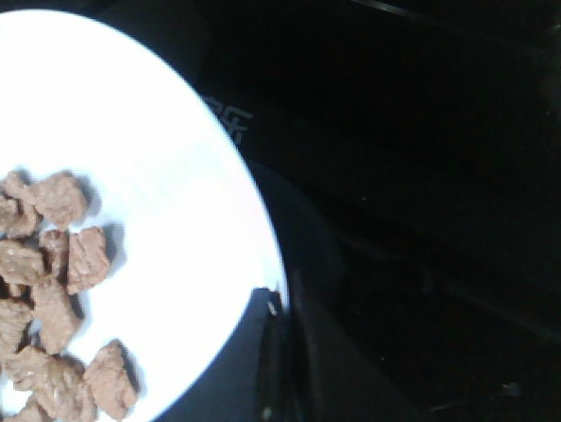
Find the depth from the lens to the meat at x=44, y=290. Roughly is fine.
The distance from the camera to the meat at x=44, y=290 is 0.15 metres.

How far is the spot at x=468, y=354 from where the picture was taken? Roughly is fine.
Relative to the camera, the spot at x=468, y=354 sits at a depth of 0.17 metres.

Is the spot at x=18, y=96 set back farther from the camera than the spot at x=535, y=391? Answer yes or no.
no

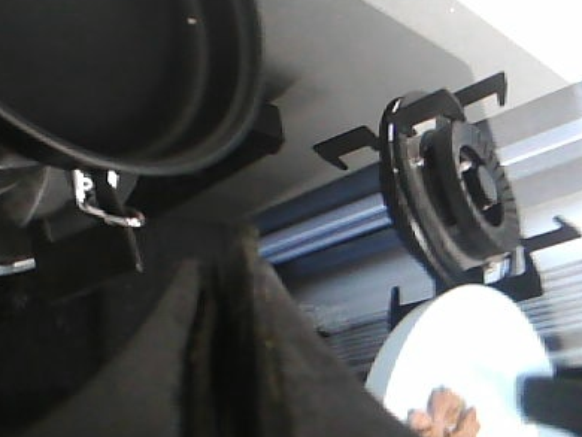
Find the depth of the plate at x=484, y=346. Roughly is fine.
The distance from the camera to the plate at x=484, y=346 is 0.40 metres.

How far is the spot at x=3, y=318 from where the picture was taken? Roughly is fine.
Relative to the camera, the spot at x=3, y=318 sits at a depth of 0.26 metres.

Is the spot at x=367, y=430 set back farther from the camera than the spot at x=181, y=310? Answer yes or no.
no

